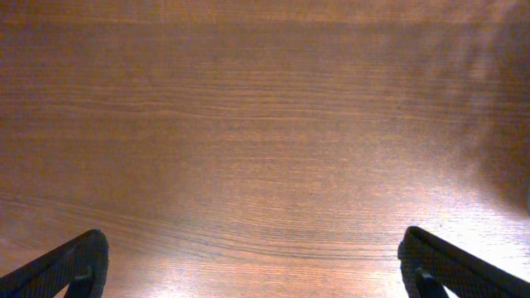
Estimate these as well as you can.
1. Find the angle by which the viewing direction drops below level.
82 degrees
